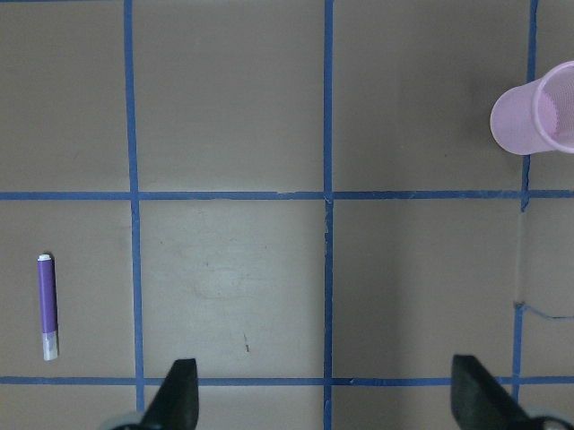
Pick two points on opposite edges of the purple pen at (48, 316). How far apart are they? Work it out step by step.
Actual span: about 13.7 cm
Opposite edges: (45, 254), (51, 359)
Span in pixels = sqrt((51 - 45)^2 + (359 - 254)^2) = 105 px
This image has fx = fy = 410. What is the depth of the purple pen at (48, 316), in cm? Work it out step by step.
Depth = focal length * actual span / span in pixels = 410 * 13.7 / 105 = 53.5 cm
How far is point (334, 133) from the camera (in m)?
0.502
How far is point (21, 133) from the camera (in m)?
0.506
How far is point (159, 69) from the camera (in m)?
0.497
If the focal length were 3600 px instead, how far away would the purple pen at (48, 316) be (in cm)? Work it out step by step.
Depth = focal length * actual span / span in pixels = 3600 * 13.7 / 105 = 469.7 cm
